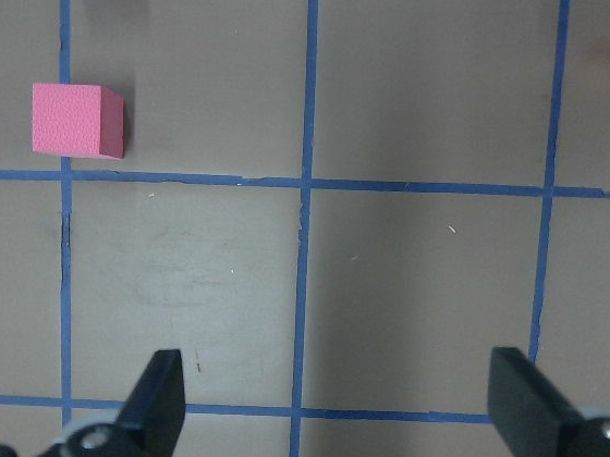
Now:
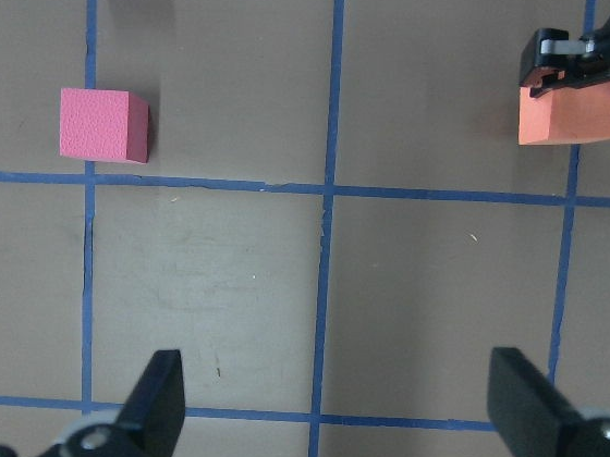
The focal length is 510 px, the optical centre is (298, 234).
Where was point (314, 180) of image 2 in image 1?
[291, 173]
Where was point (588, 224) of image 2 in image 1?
[566, 215]
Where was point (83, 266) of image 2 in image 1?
[60, 262]
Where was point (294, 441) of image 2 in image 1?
[276, 435]
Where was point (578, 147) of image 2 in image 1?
[555, 137]
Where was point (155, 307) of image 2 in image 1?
[133, 303]
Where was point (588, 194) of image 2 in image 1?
[566, 184]
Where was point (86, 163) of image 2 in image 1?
[62, 159]
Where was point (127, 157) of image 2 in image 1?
[101, 152]
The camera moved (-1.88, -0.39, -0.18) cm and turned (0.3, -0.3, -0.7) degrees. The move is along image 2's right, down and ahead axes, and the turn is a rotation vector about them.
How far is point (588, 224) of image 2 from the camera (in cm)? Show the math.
In image 1: (566, 215)
Lens distortion: small
Corrected for the turn = (566, 215) rotated by (-0.3, 0.3, 0.7) degrees = (570, 221)
Disparity in x = 570 − 588 = -18 px
Pixels from centre = 570 − 298 = 272 px
Depth = (focal length × move right − pixels from centre × move ahead) ÷ disparity = (510 × (-1.88) − 272 × (-0.18)) ÷ (-18) = (-958.8 − (-48.96)) ÷ (-18) = -909.84 ÷ (-18) = 50.5 cm
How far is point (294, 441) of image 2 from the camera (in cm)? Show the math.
In image 1: (276, 435)
Lens distortion: small
Corrected for the turn = (276, 435) rotated by (-0.3, 0.3, 0.7) degrees = (276, 438)
Disparity in x = 276 − 294 = -18 px
Pixels from centre = 276 − 298 = -22 px
Depth = (focal length × move right − pixels from centre × move ahead) ÷ disparity = (510 × (-1.88) − (-22) × (-0.18)) ÷ (-18) = (-958.8 − 3.96) ÷ (-18) = -962.76 ÷ (-18) = 53.5 cm
